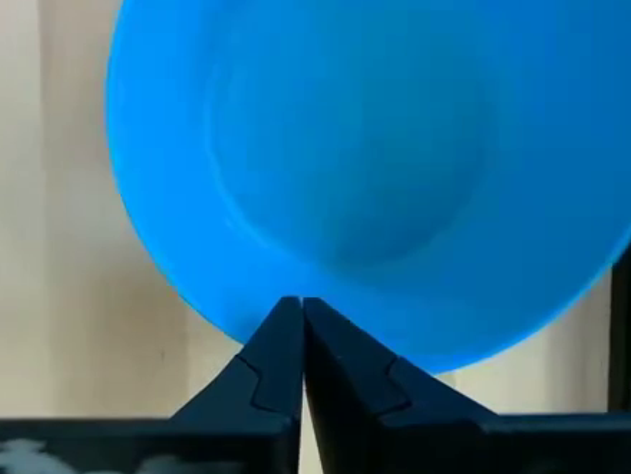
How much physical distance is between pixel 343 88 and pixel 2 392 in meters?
0.146

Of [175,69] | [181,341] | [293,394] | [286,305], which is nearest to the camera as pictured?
[293,394]

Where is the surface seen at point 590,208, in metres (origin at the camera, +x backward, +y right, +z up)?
(-0.125, 0.069, 0.007)

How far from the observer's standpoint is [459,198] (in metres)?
0.152

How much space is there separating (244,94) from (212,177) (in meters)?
0.028

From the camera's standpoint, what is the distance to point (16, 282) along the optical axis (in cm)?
13.9

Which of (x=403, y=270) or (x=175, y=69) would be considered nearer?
(x=175, y=69)

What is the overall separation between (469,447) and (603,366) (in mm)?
148

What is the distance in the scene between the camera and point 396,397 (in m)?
0.064

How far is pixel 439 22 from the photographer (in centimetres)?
14.7

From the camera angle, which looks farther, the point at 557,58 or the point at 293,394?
the point at 557,58

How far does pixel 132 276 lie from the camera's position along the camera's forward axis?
14.3 centimetres

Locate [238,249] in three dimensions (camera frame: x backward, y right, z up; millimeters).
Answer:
(-141, -24, -4)

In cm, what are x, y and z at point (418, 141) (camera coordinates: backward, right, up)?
(-15.2, 3.2, 3.0)

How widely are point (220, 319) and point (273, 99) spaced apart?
0.245 ft

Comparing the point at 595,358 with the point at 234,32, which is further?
the point at 595,358

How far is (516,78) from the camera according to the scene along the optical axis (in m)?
0.143

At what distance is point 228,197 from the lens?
147 mm

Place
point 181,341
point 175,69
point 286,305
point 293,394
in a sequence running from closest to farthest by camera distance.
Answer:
point 293,394 → point 286,305 → point 175,69 → point 181,341

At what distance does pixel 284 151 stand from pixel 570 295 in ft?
0.286

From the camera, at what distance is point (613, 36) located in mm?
123

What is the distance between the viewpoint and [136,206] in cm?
10.2
